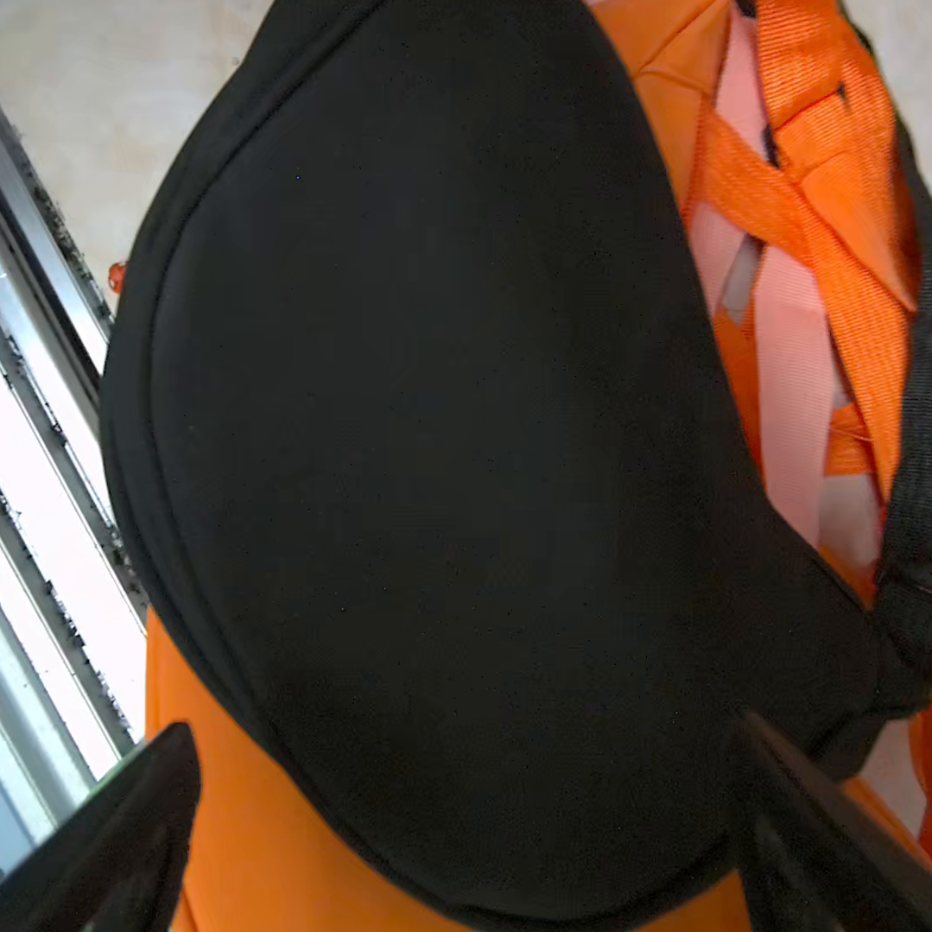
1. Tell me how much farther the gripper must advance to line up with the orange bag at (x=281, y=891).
approximately 1.3 centimeters
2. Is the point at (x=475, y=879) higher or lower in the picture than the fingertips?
lower
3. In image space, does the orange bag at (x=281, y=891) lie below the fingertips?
yes
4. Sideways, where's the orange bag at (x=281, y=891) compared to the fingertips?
4.0 centimeters to the left
